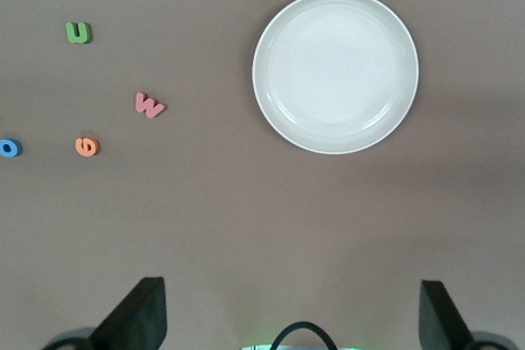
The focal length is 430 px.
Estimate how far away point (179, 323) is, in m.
0.658
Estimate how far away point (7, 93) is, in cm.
53.5
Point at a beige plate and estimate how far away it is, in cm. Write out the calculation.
Position in the image: (335, 73)
Opposite edges: (252, 72), (418, 72)
Span in the image = 418 − 252 = 166 px
True span ≈ 19.8 cm
Distance from the camera = focal length × true span / span in the image = 430 × 19.8 / 166 = 51.3 cm
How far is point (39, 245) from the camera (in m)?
0.607
